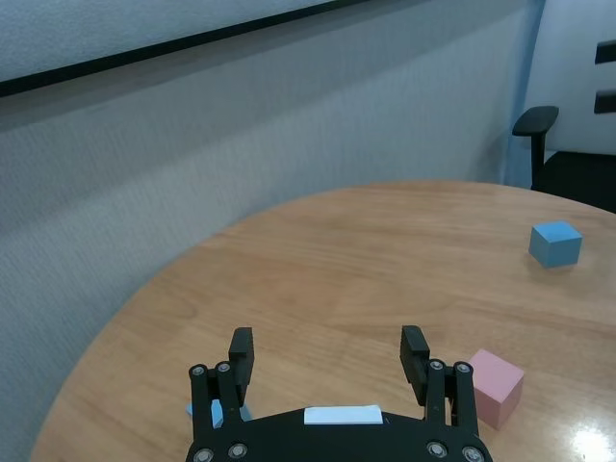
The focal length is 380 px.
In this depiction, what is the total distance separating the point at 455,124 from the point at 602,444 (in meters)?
0.893

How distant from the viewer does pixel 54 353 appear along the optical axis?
0.434m

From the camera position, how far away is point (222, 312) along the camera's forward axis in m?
0.398

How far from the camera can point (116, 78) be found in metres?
0.407

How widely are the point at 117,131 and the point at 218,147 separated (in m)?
0.133

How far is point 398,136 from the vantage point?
814 millimetres

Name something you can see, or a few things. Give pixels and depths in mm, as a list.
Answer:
- pink cube (496,386): 236 mm
- black chair (536,135): 1022 mm

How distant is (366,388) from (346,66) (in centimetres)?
54.1

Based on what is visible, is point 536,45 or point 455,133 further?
point 536,45

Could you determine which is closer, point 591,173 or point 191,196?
point 191,196

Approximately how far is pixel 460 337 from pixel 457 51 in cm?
82.2

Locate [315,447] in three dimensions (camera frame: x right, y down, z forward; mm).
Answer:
(3, 54, 95)

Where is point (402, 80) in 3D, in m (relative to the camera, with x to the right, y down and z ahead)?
(0.203, -0.316, 0.770)

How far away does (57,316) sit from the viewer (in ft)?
1.396

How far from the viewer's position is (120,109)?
418mm

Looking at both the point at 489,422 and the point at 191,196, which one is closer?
the point at 489,422

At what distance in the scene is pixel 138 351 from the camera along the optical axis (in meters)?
0.372

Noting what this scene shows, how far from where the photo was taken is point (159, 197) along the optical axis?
476 mm
